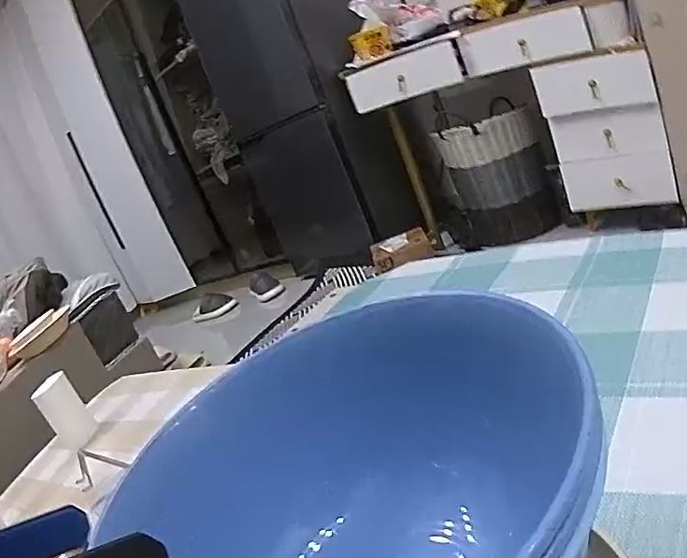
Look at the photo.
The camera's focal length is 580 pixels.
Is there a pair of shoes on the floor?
Yes, there is a pair of dark shoes with pale soles on the floor.
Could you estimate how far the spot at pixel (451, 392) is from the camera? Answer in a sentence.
The camera is separated from the spot at pixel (451, 392) by 0.22 metres.
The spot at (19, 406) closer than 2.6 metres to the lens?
yes
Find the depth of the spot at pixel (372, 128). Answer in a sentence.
The spot at pixel (372, 128) lies at roughly 2.32 metres from the camera.
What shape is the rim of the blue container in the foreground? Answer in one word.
Round
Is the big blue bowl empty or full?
Empty
